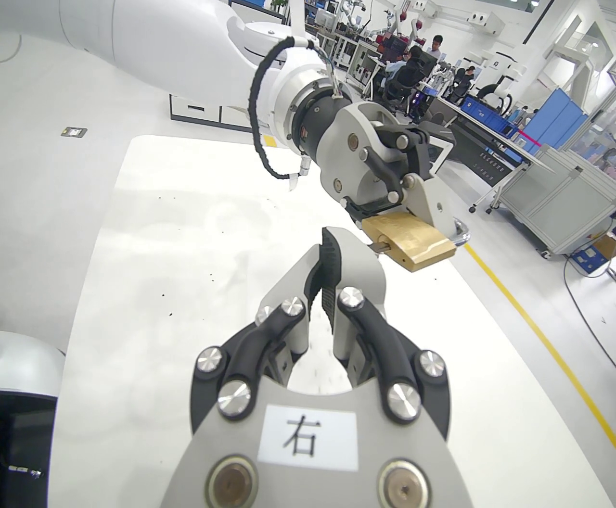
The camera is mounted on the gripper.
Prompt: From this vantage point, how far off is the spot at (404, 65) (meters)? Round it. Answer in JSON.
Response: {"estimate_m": 3.6}

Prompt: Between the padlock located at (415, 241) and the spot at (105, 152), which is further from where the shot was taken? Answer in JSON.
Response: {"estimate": "spot at (105, 152)"}

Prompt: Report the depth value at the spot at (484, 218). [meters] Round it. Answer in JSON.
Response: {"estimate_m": 2.5}

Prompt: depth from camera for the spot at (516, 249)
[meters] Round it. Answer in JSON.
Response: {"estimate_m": 2.2}

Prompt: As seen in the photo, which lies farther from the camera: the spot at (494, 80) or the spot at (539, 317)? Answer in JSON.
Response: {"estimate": "spot at (494, 80)"}

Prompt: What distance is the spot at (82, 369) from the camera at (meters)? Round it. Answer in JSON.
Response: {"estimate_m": 0.2}

